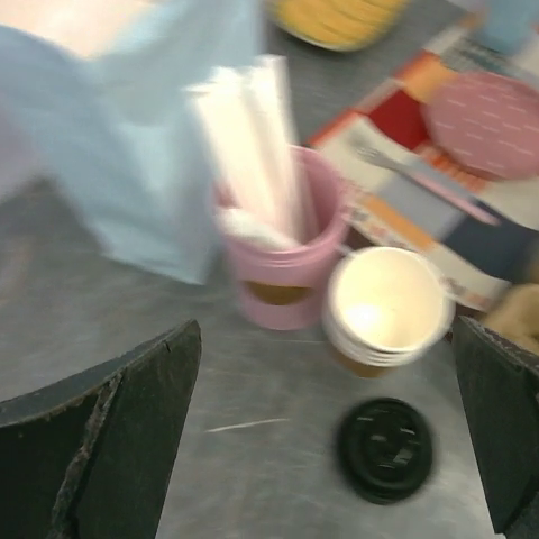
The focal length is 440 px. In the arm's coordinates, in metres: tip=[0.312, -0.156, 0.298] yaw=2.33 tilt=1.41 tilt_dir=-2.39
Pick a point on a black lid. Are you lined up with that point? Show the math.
Black lid: pixel (384, 444)
Going straight down, the gripper lands at: (317, 451)
Gap right in the image ≈ 0.059 m
Gap up in the image ≈ 0.004 m
Image right, in the arm's axes = (cos(yaw), sin(yaw)) = (cos(2.33), sin(2.33)) = (-0.688, 0.725)
Image up, in the arm's axes = (-sin(yaw), cos(yaw)) = (-0.725, -0.688)
Move = gap right × image right + gap up × image up = 0.059 × (-0.688, 0.725) + 0.004 × (-0.725, -0.688) = (-0.043, 0.040) m
Target = tip + move = (0.312, -0.156) + (-0.043, 0.040) = (0.269, -0.116) m
Distance to move = √((-0.043)² + 0.040²) = 0.059 m
Lined up (within 0.02 m)? 0.059 ≥ 0.02, so no
